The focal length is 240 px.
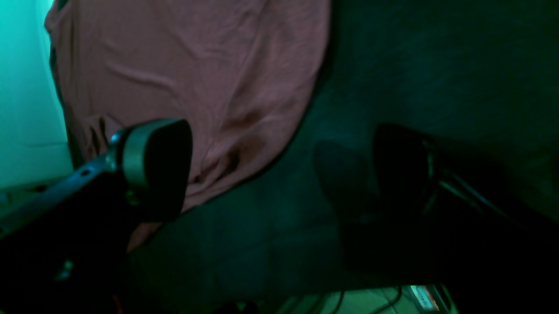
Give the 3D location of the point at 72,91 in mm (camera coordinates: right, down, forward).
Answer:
(-500, -159, 570)

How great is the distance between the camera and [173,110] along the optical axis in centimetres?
29.2

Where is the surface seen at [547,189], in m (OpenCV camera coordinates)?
(0.123, 0.015, 0.108)

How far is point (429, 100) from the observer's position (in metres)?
0.13

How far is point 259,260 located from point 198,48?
22.4cm

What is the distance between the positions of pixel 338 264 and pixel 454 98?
0.14 metres

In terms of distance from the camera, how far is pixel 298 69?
17.3 cm

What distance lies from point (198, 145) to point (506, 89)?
252 mm

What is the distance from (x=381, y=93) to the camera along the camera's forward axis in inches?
5.68

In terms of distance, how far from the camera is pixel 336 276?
0.19m

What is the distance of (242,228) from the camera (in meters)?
0.25

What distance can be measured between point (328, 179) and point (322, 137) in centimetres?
3.2

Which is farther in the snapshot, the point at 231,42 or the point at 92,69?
the point at 92,69

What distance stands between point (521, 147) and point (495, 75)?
0.04m

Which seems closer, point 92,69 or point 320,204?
point 320,204

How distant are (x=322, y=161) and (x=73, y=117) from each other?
0.70 m

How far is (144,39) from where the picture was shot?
310 mm

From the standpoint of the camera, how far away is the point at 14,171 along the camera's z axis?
1.857 feet

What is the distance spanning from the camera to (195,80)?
0.836 ft

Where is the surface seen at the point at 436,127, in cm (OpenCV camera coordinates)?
(8.5, -1.6, 13.0)

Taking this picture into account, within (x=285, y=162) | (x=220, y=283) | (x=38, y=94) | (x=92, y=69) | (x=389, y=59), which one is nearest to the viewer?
(x=389, y=59)

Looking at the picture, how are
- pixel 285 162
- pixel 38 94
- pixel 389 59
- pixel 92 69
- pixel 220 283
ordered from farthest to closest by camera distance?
1. pixel 38 94
2. pixel 92 69
3. pixel 220 283
4. pixel 285 162
5. pixel 389 59

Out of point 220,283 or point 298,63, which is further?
point 220,283
